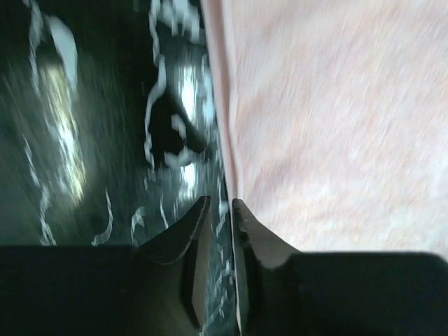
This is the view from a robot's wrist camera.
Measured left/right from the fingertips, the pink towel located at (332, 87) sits 7 cm right.
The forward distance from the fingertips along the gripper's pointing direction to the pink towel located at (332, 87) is 7 cm.
